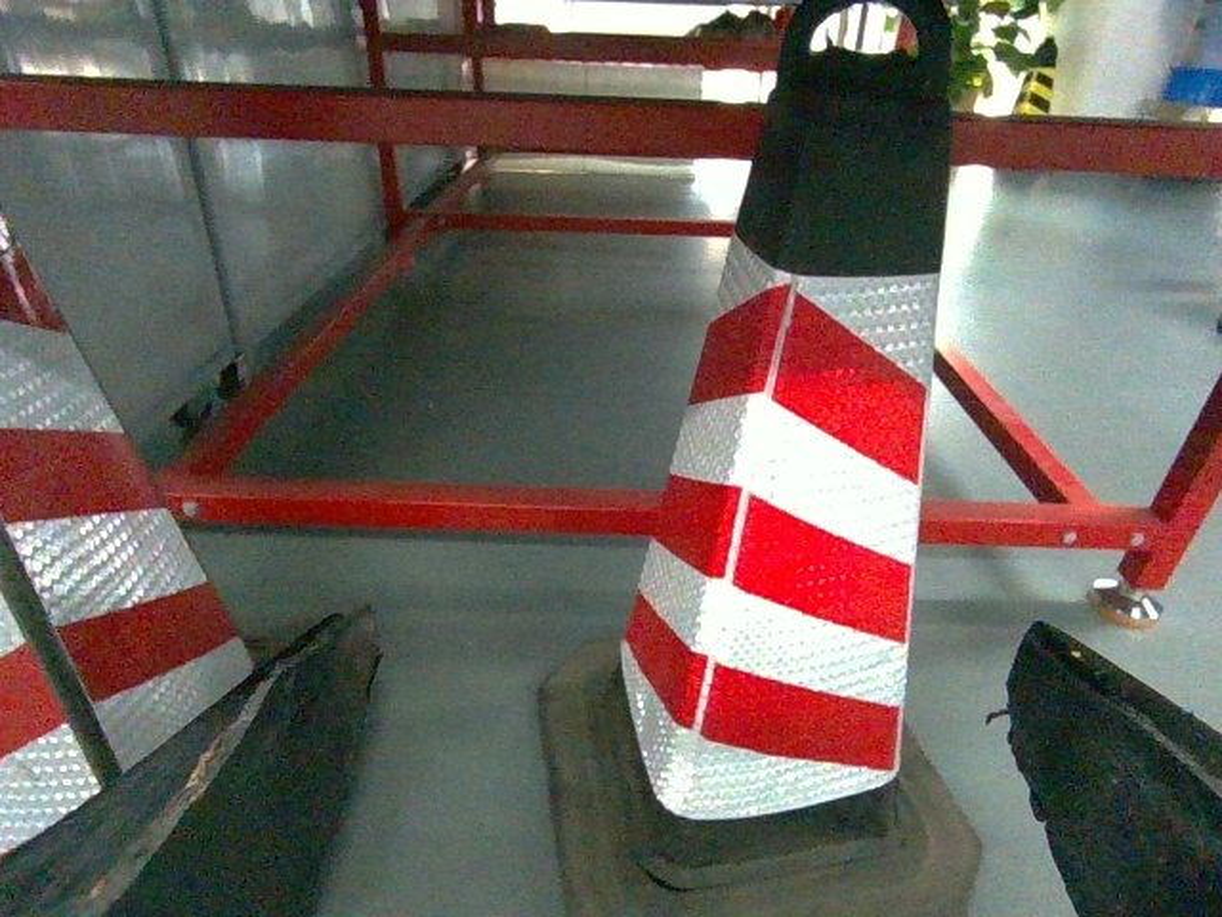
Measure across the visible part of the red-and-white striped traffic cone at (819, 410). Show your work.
Physical span: about 16.0 cm
Endpoints: (690, 399), (922, 419)
Span in the image = sqrt((922 - 690)^2 + (419 - 399)^2) = 233 px
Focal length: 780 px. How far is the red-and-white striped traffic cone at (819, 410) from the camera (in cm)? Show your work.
Depth = focal length * physical span / span in the image = 780 * 16.0 / 233 = 53.6 cm
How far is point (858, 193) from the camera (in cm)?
42.7
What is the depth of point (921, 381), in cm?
47.9
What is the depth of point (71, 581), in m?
0.49
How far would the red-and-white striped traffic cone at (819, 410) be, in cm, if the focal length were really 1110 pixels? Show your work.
Depth = focal length * physical span / span in the image = 1110 * 16.0 / 233 = 76.2 cm
